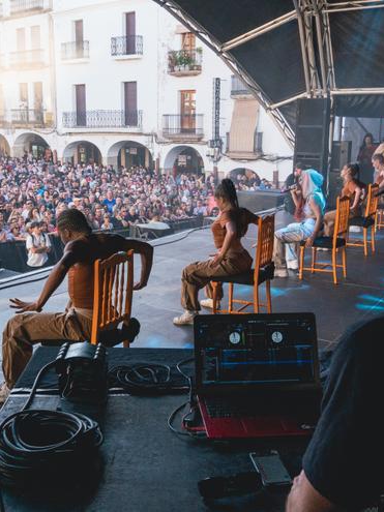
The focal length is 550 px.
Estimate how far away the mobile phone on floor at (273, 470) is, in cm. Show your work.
Edges: (249, 453), (291, 482)
Real size ≈ 12.8 cm
Apparent size = √((291 − 249)² + (482 − 453)²) = 51 px
Distance = focal length × real size / apparent size = 550 × 12.8 / 51 = 138.0 cm
